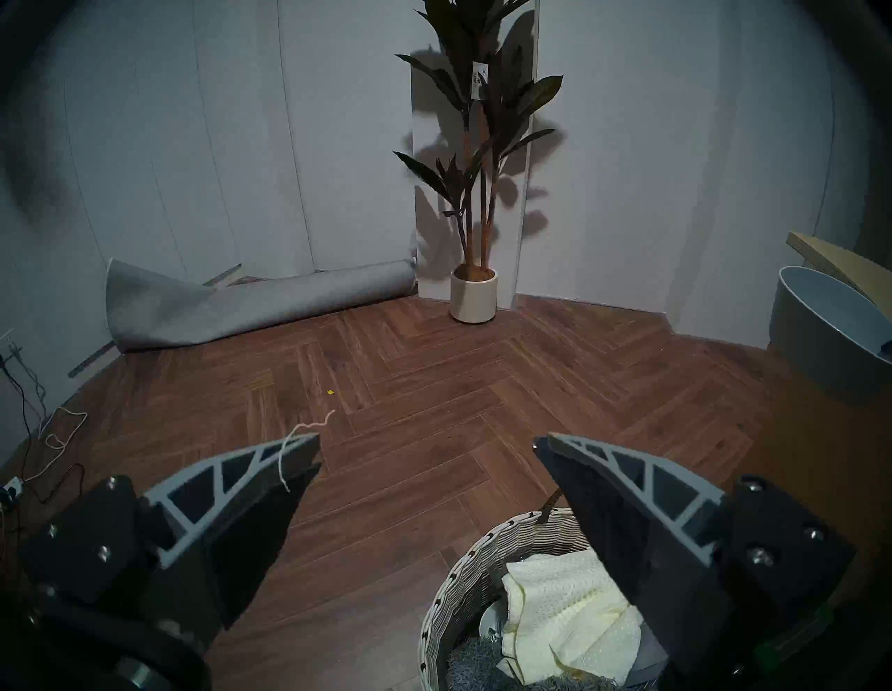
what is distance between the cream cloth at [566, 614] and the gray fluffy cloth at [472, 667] 17.1cm or so.
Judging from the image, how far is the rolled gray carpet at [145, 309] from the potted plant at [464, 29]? Best guess: 173.7cm.
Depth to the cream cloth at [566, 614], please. Close to 41.4cm.
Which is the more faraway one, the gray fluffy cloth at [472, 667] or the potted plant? The potted plant is more distant.
